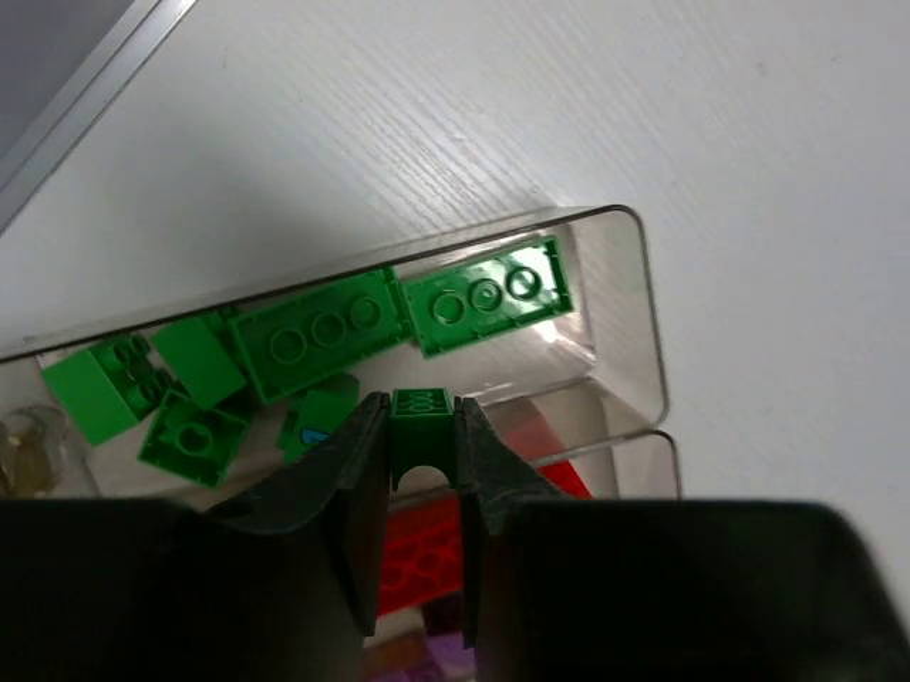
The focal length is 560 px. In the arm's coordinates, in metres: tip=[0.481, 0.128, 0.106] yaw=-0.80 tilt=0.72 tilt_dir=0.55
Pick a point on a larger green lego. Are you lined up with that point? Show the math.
Larger green lego: pixel (299, 341)
Going straight down, the gripper lands at: (424, 409)
Gap right in the picture: about -0.036 m
Gap up in the picture: about 0.007 m
Picture right, in the arm's axes = (cos(yaw), sin(yaw)) = (cos(-0.80), sin(-0.80)) = (0.697, -0.717)
Picture up, in the arm's axes = (-sin(yaw), cos(yaw)) = (0.717, 0.697)
Move = gap right * picture right + gap up * picture up = -0.036 * (0.697, -0.717) + 0.007 * (0.717, 0.697) = (-0.020, 0.031) m
Goal = tip + move = (0.481, 0.128) + (-0.020, 0.031) = (0.461, 0.159) m
Distance to move = sqrt((-0.020)^2 + 0.031^2) = 0.037 m
Lined up (within 0.02 m)? 0.037 >= 0.02, so no
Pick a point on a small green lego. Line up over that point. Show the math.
Small green lego: pixel (191, 441)
Going straight down, the gripper lands at: (424, 409)
Gap right in the picture: about -0.079 m
Gap up in the picture: about -0.029 m
Picture right, in the arm's axes = (cos(yaw), sin(yaw)) = (cos(-0.80), sin(-0.80)) = (0.697, -0.717)
Picture up, in the arm's axes = (-sin(yaw), cos(yaw)) = (0.717, 0.697)
Move = gap right * picture right + gap up * picture up = -0.079 * (0.697, -0.717) + (-0.029) * (0.717, 0.697) = (-0.076, 0.036) m
Goal = tip + move = (0.481, 0.128) + (-0.076, 0.036) = (0.405, 0.164) m
Distance to move = sqrt((-0.076)^2 + 0.036^2) = 0.084 m
Lined up before the move (within 0.02 m)? 0.084 >= 0.02, so no
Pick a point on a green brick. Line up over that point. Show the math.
Green brick: pixel (105, 384)
Going straight down, the gripper lands at: (424, 409)
Gap right in the picture: about -0.102 m
Gap up in the picture: about -0.004 m
Picture right, in the arm's axes = (cos(yaw), sin(yaw)) = (cos(-0.80), sin(-0.80)) = (0.697, -0.717)
Picture up, in the arm's axes = (-sin(yaw), cos(yaw)) = (0.717, 0.697)
Move = gap right * picture right + gap up * picture up = -0.102 * (0.697, -0.717) + (-0.004) * (0.717, 0.697) = (-0.074, 0.070) m
Goal = tip + move = (0.481, 0.128) + (-0.074, 0.070) = (0.407, 0.198) m
Distance to move = sqrt((-0.074)^2 + 0.070^2) = 0.102 m
Lined up before the move (within 0.02 m)? 0.102 >= 0.02, so no
